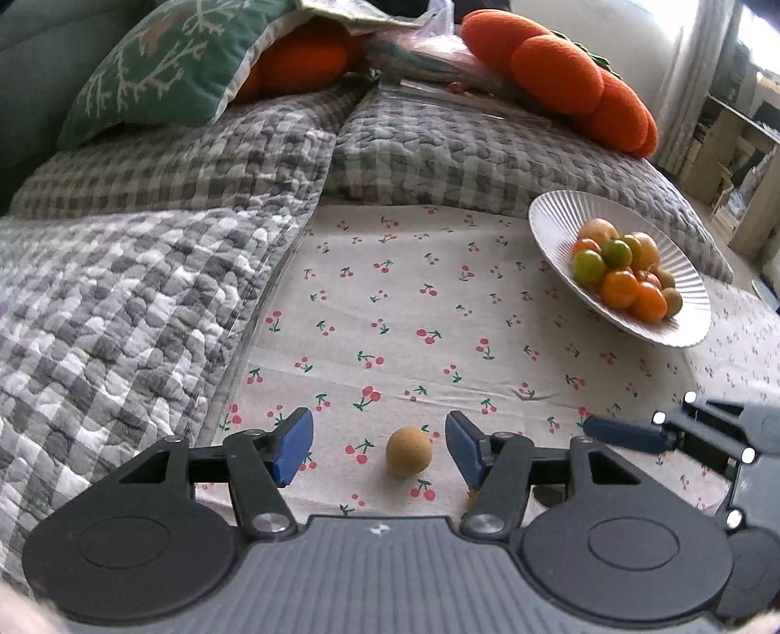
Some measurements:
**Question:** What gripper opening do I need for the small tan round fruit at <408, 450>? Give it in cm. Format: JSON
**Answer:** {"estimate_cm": 2.6}

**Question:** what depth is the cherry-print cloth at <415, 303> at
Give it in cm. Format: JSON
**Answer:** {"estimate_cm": 27.7}

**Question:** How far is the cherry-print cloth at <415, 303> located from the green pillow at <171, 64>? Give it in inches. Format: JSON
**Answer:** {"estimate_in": 14.5}

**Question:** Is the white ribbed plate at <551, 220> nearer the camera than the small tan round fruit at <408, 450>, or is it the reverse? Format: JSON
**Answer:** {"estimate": "small tan round fruit"}

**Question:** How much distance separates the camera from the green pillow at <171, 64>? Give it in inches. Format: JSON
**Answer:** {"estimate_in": 10.3}

